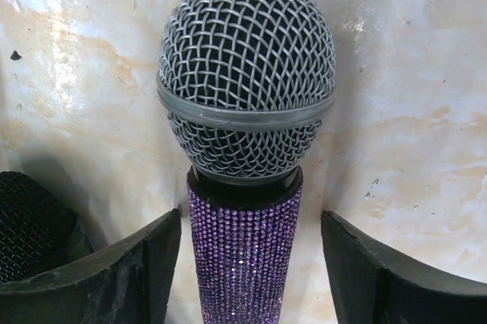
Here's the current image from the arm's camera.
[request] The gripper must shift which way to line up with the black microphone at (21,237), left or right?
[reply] Left.
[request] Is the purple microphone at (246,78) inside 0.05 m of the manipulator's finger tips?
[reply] No.
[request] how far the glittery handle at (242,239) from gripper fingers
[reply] Around 48 mm.
